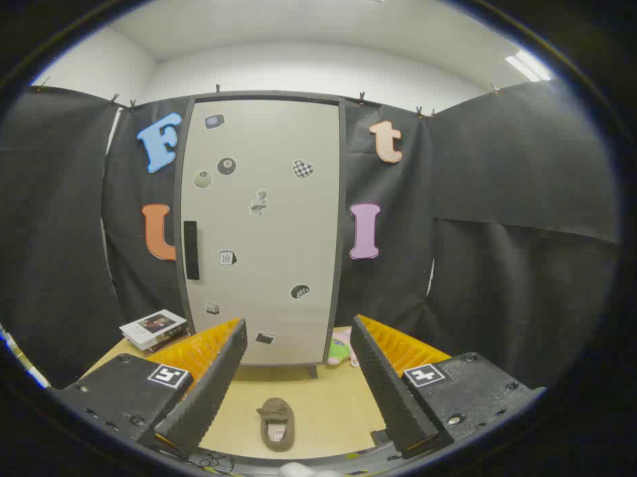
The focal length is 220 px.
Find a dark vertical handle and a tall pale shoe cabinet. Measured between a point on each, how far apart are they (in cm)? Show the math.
Dark vertical handle: at (190, 249), depth: about 44.5 cm
Tall pale shoe cabinet: at (262, 225), depth: about 46.9 cm
Gap across the image: about 16.7 cm
Depth gap = 46.9 - 44.5 = 2.4 cm
Total distance = sqrt(gap across the image^2 + depth gap^2) = sqrt(16.7^2 + 2.4^2) = 16.9 cm
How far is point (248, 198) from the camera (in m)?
0.46
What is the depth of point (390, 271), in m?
1.15
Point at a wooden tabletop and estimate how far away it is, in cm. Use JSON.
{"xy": [328, 402], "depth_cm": 48.2}
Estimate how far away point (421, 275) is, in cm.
113.6
